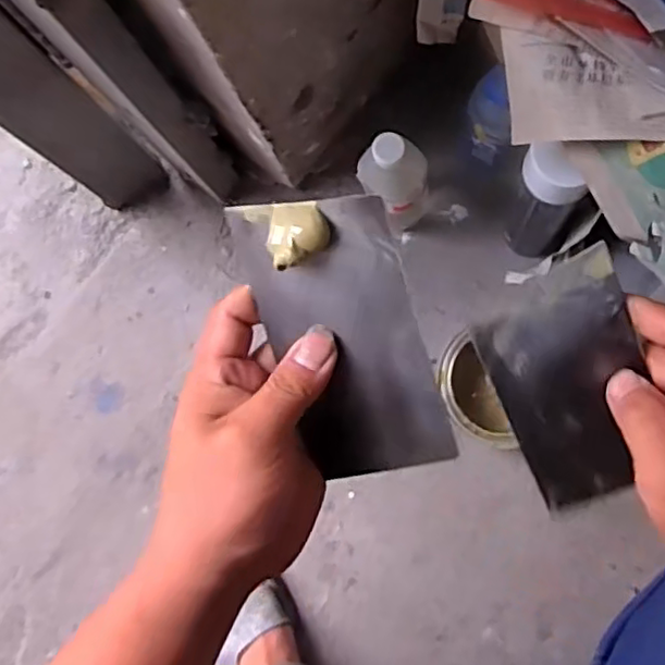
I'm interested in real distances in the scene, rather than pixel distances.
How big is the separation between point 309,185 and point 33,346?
0.381m

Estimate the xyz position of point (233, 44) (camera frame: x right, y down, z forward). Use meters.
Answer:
(-0.078, -0.233, 0.543)

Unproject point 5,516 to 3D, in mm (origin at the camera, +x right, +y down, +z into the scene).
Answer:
(-355, 197, 866)

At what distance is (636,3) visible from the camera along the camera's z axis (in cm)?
43.3

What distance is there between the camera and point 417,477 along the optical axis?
31.62 inches

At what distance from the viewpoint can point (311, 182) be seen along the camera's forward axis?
2.774 feet

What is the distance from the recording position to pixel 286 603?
788 millimetres

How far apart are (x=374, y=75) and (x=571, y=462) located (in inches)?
23.35

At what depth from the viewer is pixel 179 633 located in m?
0.314

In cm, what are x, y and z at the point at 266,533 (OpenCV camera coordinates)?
(-2.5, 8.2, 31.0)

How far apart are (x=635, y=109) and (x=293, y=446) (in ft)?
1.061

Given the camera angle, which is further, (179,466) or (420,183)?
(420,183)

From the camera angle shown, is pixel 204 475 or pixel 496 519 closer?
pixel 204 475

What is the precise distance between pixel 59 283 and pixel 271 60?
0.448 meters

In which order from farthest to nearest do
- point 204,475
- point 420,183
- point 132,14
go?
point 420,183
point 132,14
point 204,475

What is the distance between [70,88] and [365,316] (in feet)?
1.704

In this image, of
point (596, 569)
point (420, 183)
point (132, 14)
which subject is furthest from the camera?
point (596, 569)

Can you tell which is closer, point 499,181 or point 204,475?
point 204,475

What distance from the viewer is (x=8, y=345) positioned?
2.959ft

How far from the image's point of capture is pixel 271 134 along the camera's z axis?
70.3 centimetres

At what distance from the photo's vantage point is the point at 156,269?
2.974 feet

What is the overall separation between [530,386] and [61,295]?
28.06 inches

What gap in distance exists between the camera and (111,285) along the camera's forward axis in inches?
35.51
